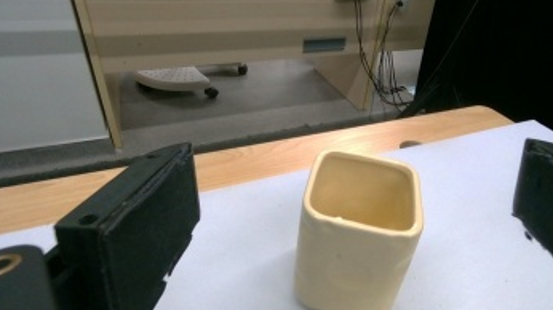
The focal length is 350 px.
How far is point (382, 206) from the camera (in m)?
0.301
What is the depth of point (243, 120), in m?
1.670
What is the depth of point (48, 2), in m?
1.029
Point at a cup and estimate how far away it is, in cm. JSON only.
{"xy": [358, 245], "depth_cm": 22.6}
